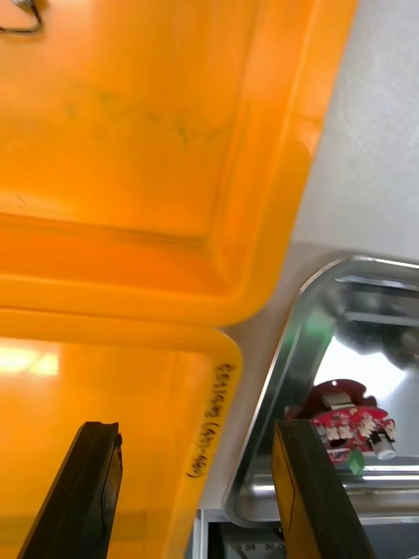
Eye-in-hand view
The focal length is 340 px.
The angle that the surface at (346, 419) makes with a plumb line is 84°.
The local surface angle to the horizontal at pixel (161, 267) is 88°.
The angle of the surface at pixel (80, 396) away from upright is 90°.
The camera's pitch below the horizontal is 63°.
